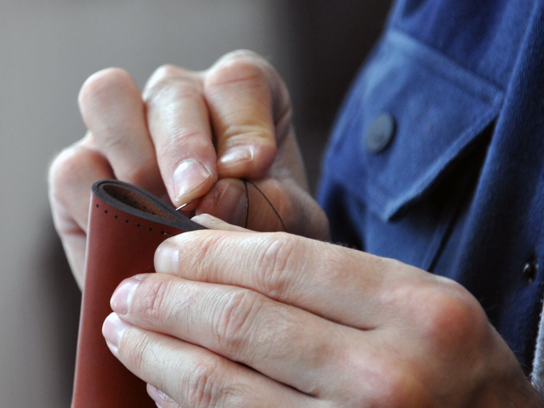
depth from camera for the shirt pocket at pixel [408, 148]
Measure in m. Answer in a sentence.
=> Looking through the camera, the shirt pocket at pixel [408, 148] is about 0.378 metres away.
